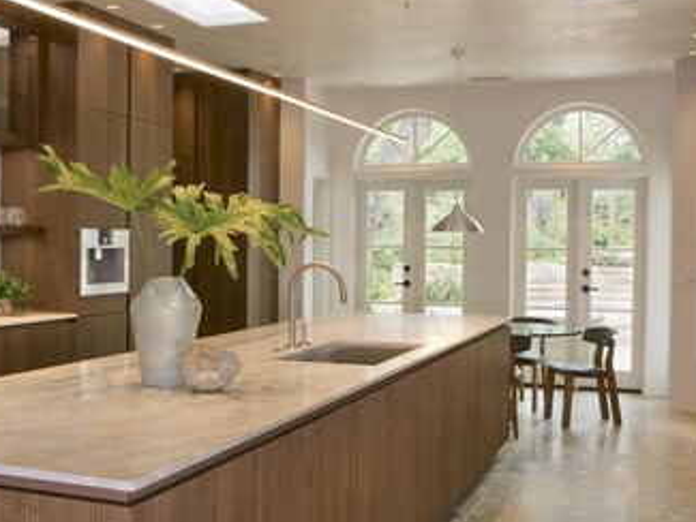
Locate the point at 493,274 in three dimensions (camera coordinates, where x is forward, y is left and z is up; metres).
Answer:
(9.66, -1.41, -0.14)

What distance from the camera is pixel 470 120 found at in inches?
385

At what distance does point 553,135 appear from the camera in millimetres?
9602

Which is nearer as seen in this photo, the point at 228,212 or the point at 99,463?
the point at 99,463

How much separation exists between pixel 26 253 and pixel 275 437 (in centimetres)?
424

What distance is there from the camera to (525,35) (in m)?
7.31

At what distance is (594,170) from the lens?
9.39m

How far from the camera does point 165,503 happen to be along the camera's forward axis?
1.99 m

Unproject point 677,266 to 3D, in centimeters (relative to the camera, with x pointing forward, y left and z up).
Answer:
(794, -260, -4)

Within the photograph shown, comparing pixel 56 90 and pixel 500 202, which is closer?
pixel 56 90

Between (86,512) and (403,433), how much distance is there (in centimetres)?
199

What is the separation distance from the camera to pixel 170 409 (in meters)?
2.67

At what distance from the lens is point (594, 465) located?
6.13 m

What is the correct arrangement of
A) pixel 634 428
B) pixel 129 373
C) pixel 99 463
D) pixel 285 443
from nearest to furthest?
pixel 99 463
pixel 285 443
pixel 129 373
pixel 634 428

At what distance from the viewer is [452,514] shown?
4934mm

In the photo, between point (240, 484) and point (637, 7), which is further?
point (637, 7)

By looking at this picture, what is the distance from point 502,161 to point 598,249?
48.8 inches

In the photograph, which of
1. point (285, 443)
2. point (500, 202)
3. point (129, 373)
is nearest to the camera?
point (285, 443)

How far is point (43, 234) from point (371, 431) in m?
3.65

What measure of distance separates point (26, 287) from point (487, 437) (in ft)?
9.78

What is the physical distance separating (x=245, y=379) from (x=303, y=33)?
451 cm

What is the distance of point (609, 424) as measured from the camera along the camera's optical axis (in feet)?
24.8

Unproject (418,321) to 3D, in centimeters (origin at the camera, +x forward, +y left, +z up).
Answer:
(574, -41, -36)
